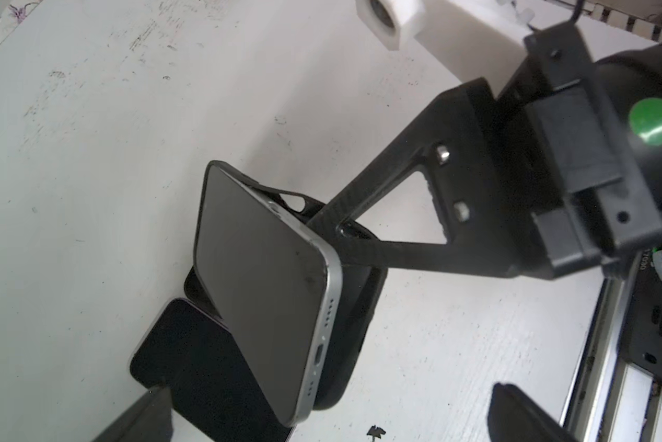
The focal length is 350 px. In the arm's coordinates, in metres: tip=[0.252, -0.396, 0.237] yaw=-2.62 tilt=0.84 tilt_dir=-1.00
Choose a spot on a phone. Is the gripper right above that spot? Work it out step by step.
Phone: at (189, 358)
Where the gripper would land: (339, 390)
Gap right in the picture ≈ -0.135 m
Gap up in the picture ≈ 0.010 m
Picture right, in the arm's axes = (cos(yaw), sin(yaw)) = (cos(-2.62), sin(-2.62)) = (-0.867, -0.498)
Picture up, in the arm's axes = (-sin(yaw), cos(yaw)) = (0.498, -0.867)
Move = gap right × picture right + gap up × picture up = -0.135 × (-0.867, -0.498) + 0.010 × (0.498, -0.867) = (0.122, 0.059) m
New position = tip + move = (0.252, -0.396) + (0.122, 0.059) = (0.374, -0.337) m
Distance to move = √(0.122² + 0.059²) = 0.136 m
Lined up (within 0.02 m)? 0.136 ≥ 0.02, so no
